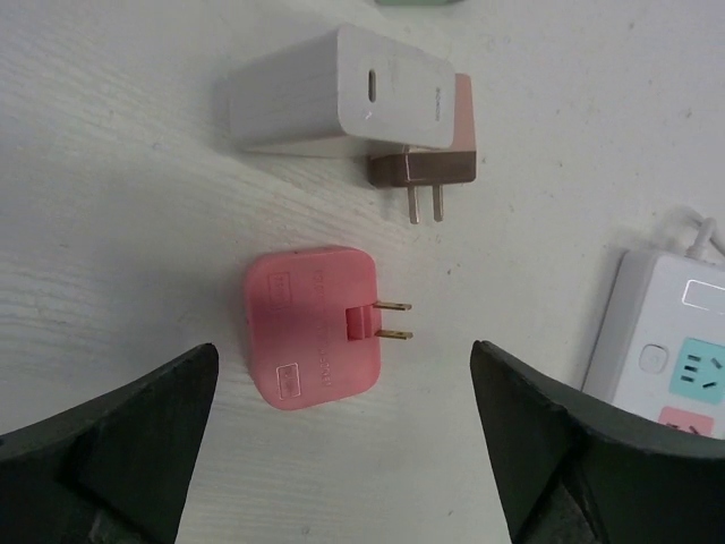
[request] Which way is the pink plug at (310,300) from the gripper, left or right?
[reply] left
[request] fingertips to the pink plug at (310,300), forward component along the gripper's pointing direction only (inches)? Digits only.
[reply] 1.1
